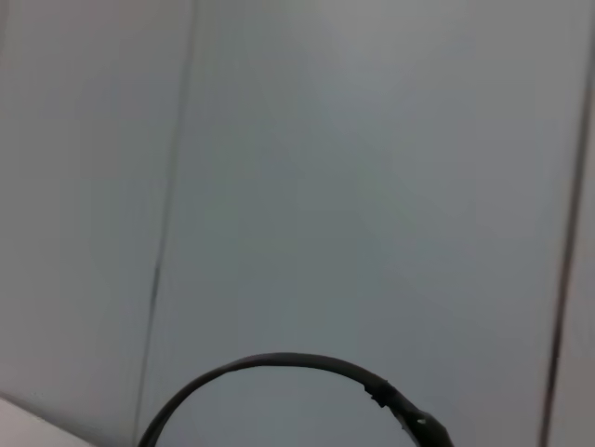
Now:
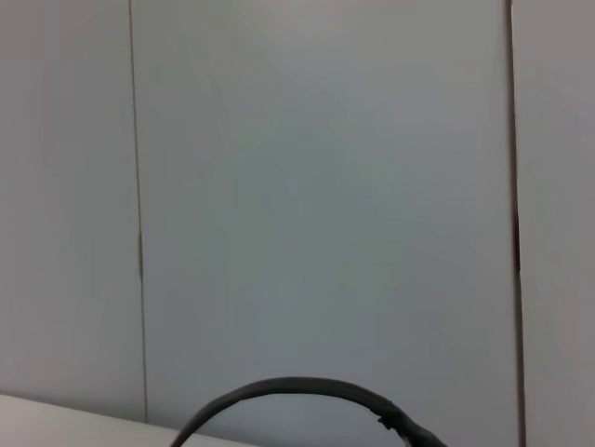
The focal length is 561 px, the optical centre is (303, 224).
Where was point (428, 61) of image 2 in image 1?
[487, 142]
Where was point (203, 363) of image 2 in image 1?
[199, 414]
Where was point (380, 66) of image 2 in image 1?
[434, 137]
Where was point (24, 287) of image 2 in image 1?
[42, 294]
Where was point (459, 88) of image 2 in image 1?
[519, 177]
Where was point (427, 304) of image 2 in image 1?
[446, 410]
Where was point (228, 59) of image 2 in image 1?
[276, 101]
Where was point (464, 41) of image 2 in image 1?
[532, 127]
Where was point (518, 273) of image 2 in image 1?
[555, 400]
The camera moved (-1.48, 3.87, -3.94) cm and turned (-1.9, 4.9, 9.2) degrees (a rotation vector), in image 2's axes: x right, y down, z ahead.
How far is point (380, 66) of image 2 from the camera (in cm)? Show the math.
In image 1: (434, 137)
Lens distortion: small
Corrected for the turn = (434, 137) rotated by (1.9, -4.9, -9.2) degrees = (368, 103)
Disparity in y = 103 − 66 = 37 px
Pixels from centre = 103 − 224 = -121 px
Depth = (focal length × move down − pixels from centre × move ahead) / disparity = (561 × 3.87 − (-121) × (-3.94)) / 37 = (2171.07 − 476.74) / 37 = 1694.33 / 37 = 45.8 cm
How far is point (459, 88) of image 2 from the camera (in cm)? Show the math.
In image 1: (519, 177)
Lens distortion: small
Corrected for the turn = (519, 177) rotated by (1.9, -4.9, -9.2) degrees = (455, 130)
Disparity in y = 130 − 88 = 42 px
Pixels from centre = 130 − 224 = -94 px
Depth = (focal length × move down − pixels from centre × move ahead) / disparity = (561 × 3.87 − (-94) × (-3.94)) / 42 = (2171.07 − 370.36) / 42 = 1800.71 / 42 = 42.9 cm
